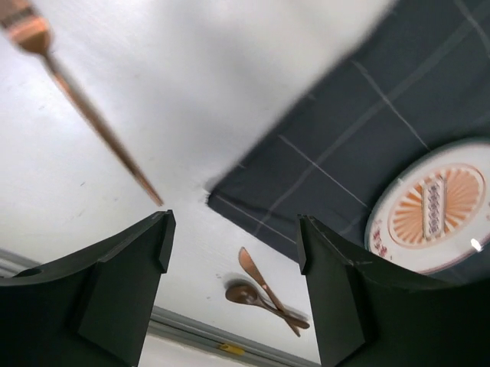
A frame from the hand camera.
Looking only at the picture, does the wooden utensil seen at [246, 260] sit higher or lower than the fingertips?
lower
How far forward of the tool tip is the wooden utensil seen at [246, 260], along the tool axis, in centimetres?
7.9
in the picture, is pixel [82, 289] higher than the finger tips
no
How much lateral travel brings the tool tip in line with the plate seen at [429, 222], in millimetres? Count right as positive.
238
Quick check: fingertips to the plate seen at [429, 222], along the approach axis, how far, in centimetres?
12.4
